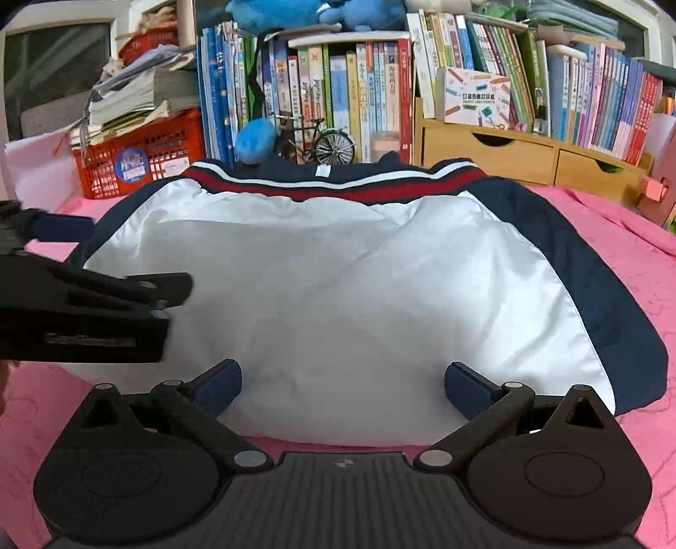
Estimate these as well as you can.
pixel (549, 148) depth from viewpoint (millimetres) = 398
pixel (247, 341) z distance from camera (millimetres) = 157
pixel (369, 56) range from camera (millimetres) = 402
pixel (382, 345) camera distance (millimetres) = 152
